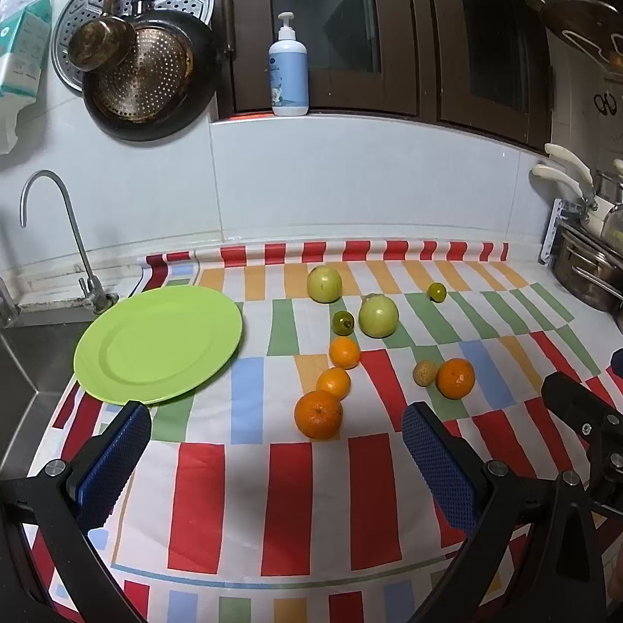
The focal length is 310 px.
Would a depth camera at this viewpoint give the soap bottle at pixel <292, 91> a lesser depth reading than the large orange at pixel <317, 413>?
No
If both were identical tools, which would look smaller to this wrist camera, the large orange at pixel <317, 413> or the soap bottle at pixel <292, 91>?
The soap bottle
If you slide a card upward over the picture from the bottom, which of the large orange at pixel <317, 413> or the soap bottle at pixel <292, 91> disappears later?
The soap bottle
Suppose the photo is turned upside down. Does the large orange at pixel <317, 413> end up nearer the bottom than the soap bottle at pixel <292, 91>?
No
